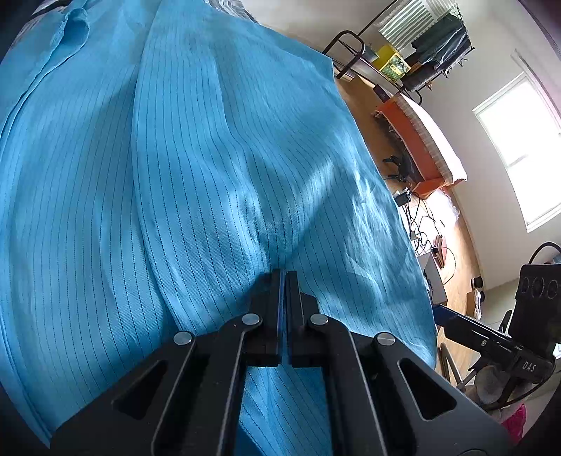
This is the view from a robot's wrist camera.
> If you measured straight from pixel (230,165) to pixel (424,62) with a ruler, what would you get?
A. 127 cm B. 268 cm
B. 268 cm
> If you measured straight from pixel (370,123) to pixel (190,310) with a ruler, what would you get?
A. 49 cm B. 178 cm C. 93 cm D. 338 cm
B. 178 cm
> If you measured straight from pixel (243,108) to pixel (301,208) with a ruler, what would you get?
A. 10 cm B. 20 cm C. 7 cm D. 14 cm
A. 10 cm
